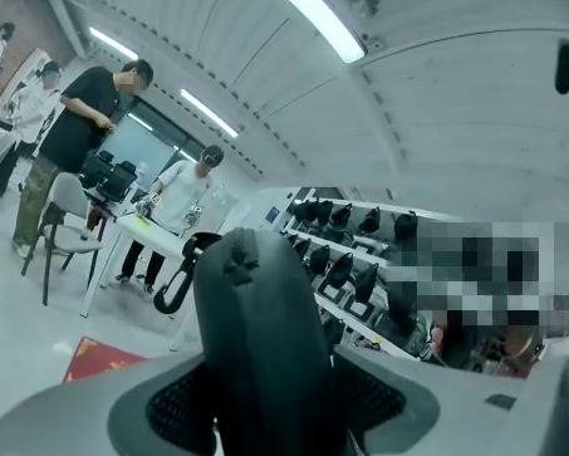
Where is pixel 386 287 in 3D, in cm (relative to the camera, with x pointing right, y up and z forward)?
(94.0, -51.8, 157.3)

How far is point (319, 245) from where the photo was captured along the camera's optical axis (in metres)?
1.618

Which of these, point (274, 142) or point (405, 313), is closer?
point (405, 313)

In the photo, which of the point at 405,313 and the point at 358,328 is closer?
the point at 405,313

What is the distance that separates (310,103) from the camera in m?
2.194

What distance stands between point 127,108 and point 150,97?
1.881ft

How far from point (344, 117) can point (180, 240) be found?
7.370ft

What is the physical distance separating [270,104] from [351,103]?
1.208 m

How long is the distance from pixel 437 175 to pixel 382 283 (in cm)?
138.1

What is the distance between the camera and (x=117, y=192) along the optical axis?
2.964 meters

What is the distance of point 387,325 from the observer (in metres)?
1.007

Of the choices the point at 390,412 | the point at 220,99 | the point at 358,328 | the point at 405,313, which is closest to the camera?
the point at 390,412

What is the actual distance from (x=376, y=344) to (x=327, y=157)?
2800 millimetres

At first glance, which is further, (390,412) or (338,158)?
(338,158)

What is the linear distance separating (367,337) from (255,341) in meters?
1.110

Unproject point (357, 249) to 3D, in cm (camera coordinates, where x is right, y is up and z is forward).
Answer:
(63.5, -17.5, 159.3)

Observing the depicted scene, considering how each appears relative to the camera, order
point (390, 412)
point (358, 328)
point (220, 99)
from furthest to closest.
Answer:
point (220, 99) → point (358, 328) → point (390, 412)

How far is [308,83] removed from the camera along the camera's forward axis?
6.336ft

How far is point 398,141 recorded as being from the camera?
192.0cm

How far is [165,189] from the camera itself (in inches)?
62.13

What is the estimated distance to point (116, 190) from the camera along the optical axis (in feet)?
9.667

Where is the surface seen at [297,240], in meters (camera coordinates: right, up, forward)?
(0.121, -0.118, 1.809)

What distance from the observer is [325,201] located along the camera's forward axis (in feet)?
5.758
